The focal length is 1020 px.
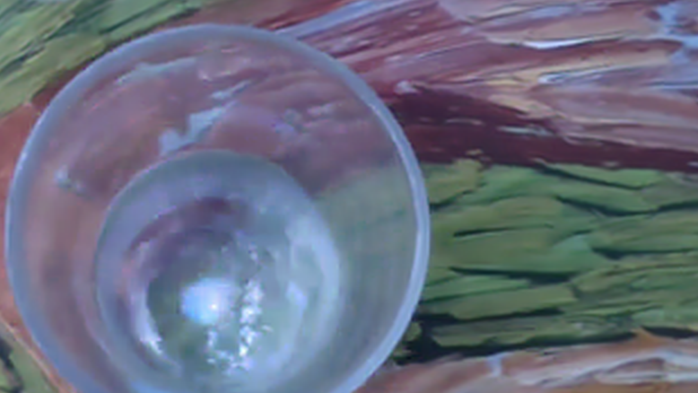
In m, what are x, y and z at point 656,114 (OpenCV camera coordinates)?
(0.109, -0.030, 0.379)

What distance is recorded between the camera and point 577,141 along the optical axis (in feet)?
1.228

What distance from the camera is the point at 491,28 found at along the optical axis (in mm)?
373

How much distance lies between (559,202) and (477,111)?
43 mm

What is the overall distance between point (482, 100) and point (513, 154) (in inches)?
0.87

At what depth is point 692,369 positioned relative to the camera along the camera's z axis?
0.375 meters

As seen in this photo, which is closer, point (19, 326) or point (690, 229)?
point (19, 326)

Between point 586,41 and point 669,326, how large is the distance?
0.104 metres

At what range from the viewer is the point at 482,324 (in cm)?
36.5

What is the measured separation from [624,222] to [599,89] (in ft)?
0.158

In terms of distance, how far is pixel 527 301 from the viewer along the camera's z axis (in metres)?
0.368

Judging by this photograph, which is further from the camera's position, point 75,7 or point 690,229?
point 690,229

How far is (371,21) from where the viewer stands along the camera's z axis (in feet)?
1.205

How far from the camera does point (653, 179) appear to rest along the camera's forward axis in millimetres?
377

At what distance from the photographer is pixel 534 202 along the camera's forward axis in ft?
1.216

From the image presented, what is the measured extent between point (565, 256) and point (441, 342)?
5.3 cm

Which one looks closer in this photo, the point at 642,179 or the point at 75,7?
the point at 75,7

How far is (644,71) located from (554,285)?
84mm

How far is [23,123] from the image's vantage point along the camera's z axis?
1.138ft

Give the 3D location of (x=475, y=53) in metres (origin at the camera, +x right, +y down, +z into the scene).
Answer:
(0.045, -0.052, 0.372)

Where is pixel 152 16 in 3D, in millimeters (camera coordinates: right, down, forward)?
(-70, -64, 357)
